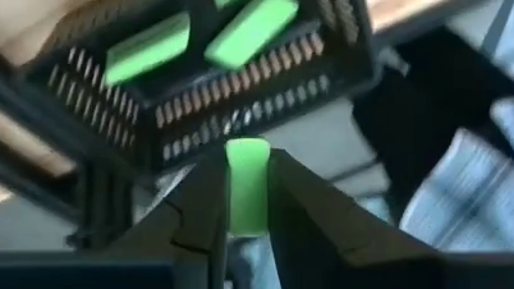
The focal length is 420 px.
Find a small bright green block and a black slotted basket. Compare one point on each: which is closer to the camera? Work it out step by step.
Small bright green block: at (247, 151), depth ≈ 9.6 cm
Black slotted basket: at (193, 104), depth ≈ 26.6 cm
Comparison: 9.6 < 26.6
Closer: small bright green block
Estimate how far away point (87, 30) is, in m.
0.185
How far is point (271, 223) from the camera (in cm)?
9.4
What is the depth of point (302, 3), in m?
0.240
